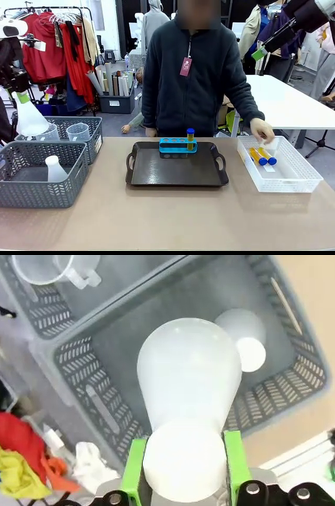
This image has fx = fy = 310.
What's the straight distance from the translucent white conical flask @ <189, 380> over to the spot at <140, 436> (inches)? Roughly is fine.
14 in
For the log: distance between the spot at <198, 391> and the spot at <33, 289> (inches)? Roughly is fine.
14 in
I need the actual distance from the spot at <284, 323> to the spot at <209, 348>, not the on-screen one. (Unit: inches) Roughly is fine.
11 in
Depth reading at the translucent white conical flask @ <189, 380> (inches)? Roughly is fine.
7 in
